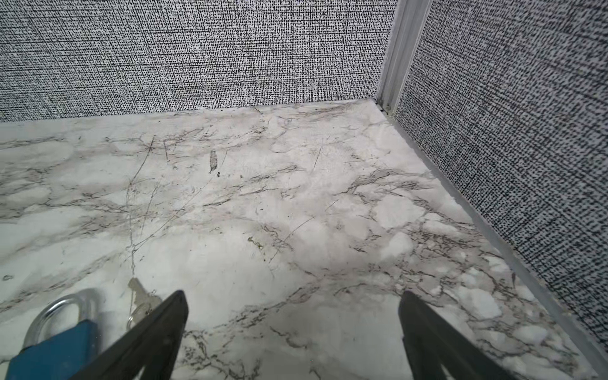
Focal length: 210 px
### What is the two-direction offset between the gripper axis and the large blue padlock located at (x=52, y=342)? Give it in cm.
left 15.9 / down 6.5

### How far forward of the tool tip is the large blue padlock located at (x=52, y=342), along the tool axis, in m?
0.021

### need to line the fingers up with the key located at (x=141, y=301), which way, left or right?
left

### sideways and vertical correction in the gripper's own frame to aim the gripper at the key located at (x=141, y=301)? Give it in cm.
left 12.3 / down 7.1

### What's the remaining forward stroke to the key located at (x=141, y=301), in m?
0.053

